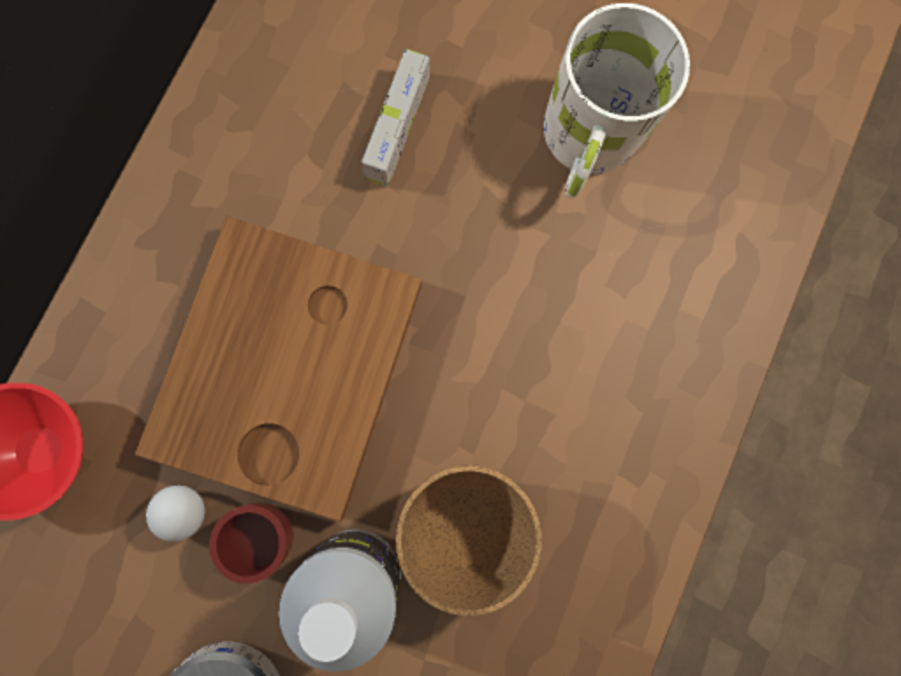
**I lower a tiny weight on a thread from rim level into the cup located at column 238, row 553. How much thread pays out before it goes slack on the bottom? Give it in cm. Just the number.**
3.2

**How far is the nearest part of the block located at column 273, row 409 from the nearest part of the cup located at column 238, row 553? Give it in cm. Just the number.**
0.6

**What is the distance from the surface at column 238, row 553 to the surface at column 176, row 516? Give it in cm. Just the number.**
5.7

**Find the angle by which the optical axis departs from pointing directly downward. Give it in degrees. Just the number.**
8

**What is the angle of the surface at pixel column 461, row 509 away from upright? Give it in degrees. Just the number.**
90

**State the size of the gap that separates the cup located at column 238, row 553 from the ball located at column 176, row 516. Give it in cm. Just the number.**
1.4

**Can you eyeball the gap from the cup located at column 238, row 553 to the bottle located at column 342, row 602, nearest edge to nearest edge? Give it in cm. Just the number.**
1.6

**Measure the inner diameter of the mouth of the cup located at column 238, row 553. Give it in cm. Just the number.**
4.4

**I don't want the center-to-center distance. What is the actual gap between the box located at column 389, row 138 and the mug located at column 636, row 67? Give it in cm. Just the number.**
10.0

